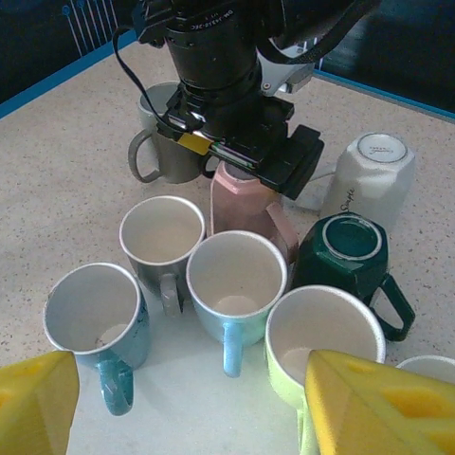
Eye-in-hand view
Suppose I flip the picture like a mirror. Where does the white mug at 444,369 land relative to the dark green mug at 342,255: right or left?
Left.
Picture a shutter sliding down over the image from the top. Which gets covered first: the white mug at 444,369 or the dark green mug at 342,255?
The dark green mug.
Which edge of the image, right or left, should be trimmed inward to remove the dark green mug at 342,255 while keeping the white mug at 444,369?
Left.
